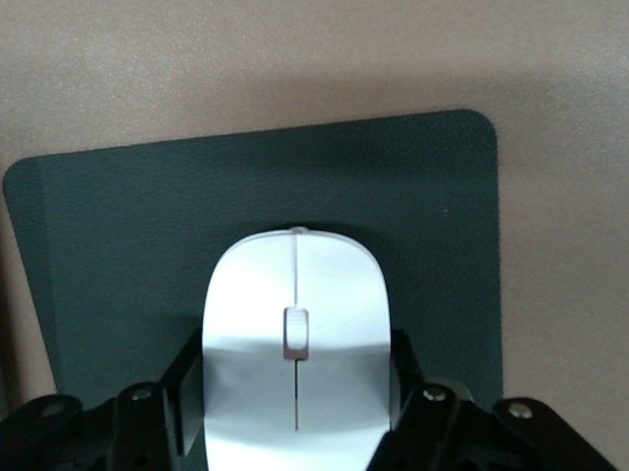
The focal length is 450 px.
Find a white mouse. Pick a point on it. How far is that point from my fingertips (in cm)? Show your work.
Where the fingertips would meet: at (299, 367), depth ~ 16.4 cm
White mouse: at (296, 316), depth ~ 13.0 cm
Ahead = object depth - fingertip depth = 13.0 - 16.4 = -3.4 cm
Right of the fingertips ~ 0.1 cm
Down from the fingertips ~ -2.8 cm
Straight-line distance = sqrt(ahead**2 + right**2 + down**2) = sqrt((-3.4)**2 + 0.1**2 + (-2.8)**2) = 4.4 cm
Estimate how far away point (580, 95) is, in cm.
14.6
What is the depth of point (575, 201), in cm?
15.3
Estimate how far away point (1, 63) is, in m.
0.140
